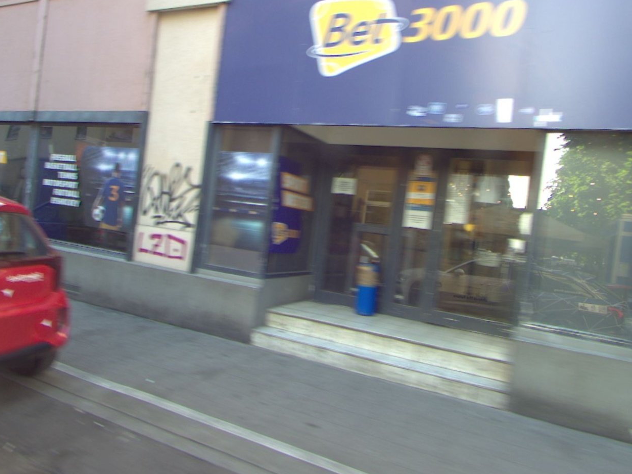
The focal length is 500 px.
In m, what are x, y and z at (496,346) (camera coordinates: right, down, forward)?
(1.99, 1.17, 5.74)

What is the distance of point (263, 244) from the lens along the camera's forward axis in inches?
229

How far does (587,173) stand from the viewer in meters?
4.75

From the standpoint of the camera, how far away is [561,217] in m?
4.80

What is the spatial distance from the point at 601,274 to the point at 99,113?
20.8ft

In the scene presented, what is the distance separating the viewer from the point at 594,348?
4.40 m

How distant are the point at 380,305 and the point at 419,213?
1228mm

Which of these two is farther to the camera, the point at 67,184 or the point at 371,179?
the point at 371,179

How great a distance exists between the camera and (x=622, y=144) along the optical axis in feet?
15.2

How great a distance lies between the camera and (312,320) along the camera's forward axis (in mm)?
5711

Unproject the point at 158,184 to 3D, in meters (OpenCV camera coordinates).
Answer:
(-2.09, -0.67, 6.54)

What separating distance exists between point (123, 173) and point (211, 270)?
200 centimetres

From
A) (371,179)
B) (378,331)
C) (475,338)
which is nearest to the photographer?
(378,331)

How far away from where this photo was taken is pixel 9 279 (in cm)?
342

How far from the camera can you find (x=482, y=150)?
6136 millimetres

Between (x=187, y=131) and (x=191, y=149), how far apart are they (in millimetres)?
246

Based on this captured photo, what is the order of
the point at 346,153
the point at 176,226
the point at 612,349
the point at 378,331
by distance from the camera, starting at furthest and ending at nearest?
the point at 346,153 → the point at 176,226 → the point at 378,331 → the point at 612,349

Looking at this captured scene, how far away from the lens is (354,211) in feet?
37.5

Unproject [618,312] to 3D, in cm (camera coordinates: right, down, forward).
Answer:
(265, 64, 462)

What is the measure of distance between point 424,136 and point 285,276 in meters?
2.42

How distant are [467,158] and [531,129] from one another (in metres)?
1.59

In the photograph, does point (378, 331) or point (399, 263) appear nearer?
point (378, 331)

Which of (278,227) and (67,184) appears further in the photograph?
(67,184)
